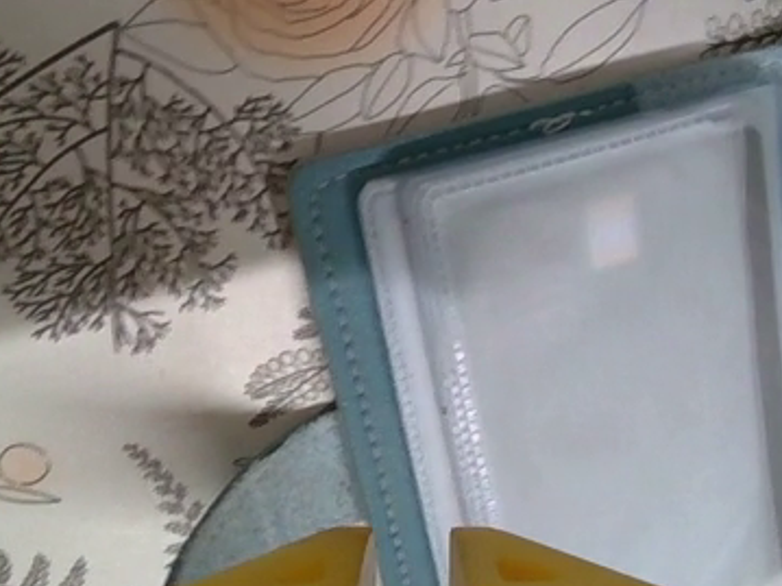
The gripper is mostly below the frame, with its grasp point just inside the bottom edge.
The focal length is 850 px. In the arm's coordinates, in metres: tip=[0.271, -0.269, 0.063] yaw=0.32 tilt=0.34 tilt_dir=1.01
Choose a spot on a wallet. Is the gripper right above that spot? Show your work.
Wallet: pixel (711, 327)
Where the gripper would land: (339, 412)
Error right in the picture ≈ 0.061 m
Error up in the picture ≈ 0.009 m
Picture right, in the arm's axes = (cos(yaw), sin(yaw)) = (cos(0.32), sin(0.32)) = (0.949, 0.315)
Picture up, in the arm's axes = (-sin(yaw), cos(yaw)) = (-0.315, 0.949)
Move = error right × picture right + error up × picture up = 0.061 × (0.949, 0.315) + 0.009 × (-0.315, 0.949) = (0.055, 0.028) m
Goal = tip + move = (0.271, -0.269) + (0.055, 0.028) = (0.326, -0.241) m
Length of the move = √(0.055² + 0.028²) = 0.062 m
Lined up (within 0.02 m)? 0.062 ≥ 0.02, so no
